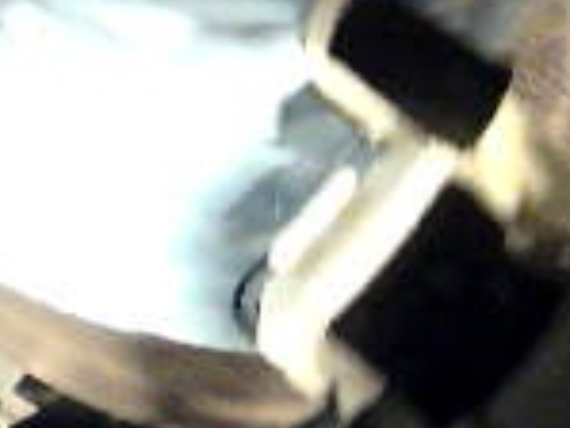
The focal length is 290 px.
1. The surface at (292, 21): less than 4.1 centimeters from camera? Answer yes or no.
No
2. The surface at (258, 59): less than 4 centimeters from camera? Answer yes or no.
No
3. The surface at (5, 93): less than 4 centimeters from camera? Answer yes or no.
No
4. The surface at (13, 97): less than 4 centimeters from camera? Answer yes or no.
No
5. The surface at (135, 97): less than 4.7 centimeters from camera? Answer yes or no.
No
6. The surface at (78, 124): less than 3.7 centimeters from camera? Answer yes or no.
No
